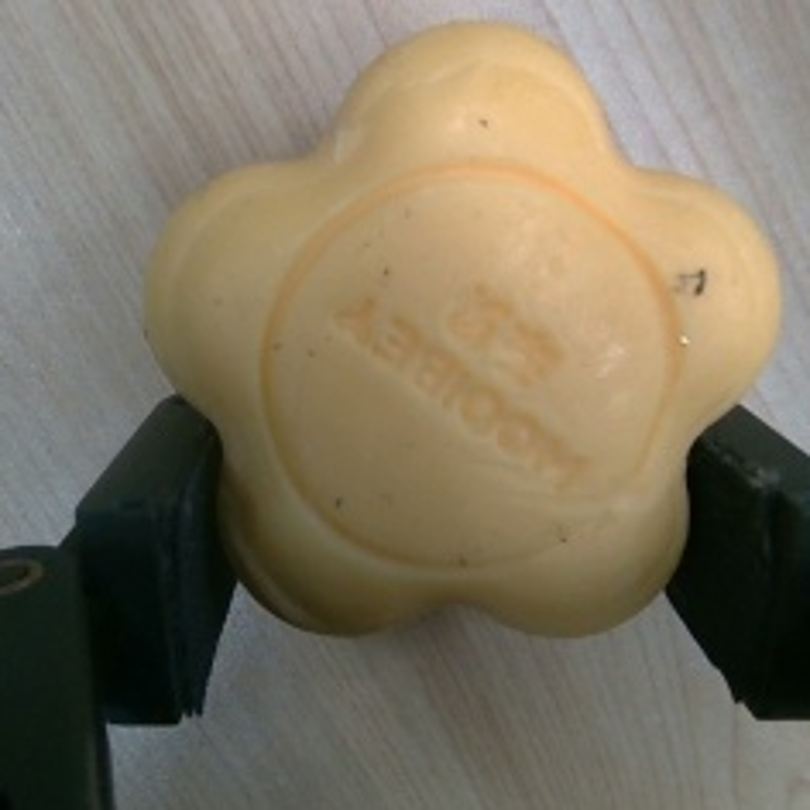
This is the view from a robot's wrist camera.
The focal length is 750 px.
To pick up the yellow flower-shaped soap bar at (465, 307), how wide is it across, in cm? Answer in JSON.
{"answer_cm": 6.0}
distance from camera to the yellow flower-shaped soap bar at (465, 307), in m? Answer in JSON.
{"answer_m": 0.066}
